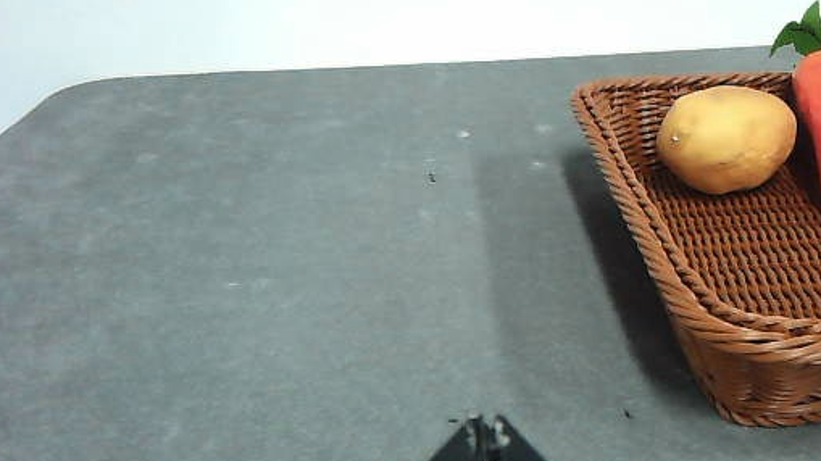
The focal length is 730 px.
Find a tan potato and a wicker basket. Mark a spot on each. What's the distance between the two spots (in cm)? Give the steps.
Tan potato: pixel (726, 137), depth ≈ 40.7 cm
Wicker basket: pixel (802, 323), depth ≈ 24.3 cm
Gap in the image plane ≈ 10.0 cm
Depth gap = 40.7 − 24.3 = 16.4 cm
Total distance = √(gap in the image plane² + depth gap²) = √(10.0² + 16.4²) = 19.2 cm
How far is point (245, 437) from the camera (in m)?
0.294
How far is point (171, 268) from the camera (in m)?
0.404
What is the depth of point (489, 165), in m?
0.521
